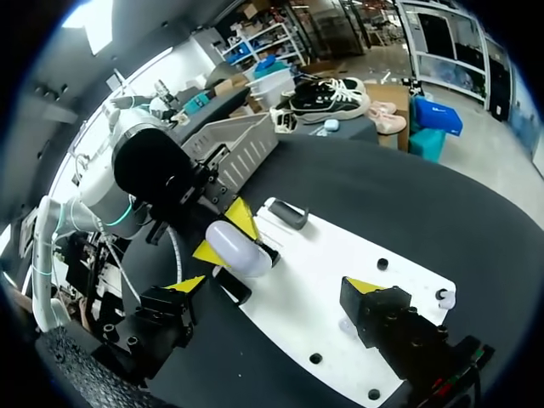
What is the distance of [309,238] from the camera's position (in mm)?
223

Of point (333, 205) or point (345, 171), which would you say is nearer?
point (333, 205)

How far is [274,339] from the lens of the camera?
0.17m

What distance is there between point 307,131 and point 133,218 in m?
0.60

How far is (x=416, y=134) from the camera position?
735 mm

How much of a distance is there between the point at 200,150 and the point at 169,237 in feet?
1.08

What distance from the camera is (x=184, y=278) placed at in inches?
11.69

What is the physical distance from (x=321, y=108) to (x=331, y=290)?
0.58 metres

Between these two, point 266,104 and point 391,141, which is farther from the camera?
point 266,104

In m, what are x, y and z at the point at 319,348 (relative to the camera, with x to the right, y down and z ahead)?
(0.045, 0.141, 0.144)

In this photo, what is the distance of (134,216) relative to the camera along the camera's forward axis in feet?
0.73

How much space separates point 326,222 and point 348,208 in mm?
37

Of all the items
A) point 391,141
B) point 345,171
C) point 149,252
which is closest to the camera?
point 345,171

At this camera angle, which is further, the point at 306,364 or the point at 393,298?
the point at 306,364

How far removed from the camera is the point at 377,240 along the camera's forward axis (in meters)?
0.19

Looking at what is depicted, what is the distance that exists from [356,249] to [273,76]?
1.75 metres

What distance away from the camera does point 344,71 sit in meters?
2.36

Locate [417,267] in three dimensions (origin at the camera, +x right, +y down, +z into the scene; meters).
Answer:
(0.152, 0.058, 0.141)

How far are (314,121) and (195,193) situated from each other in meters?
0.57

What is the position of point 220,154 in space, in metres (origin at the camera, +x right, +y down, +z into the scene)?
(-0.059, -0.063, 0.179)

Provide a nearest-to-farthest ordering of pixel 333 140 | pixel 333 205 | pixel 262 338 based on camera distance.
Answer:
pixel 262 338
pixel 333 205
pixel 333 140

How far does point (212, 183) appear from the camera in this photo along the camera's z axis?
16.3cm

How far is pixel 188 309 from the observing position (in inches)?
2.71
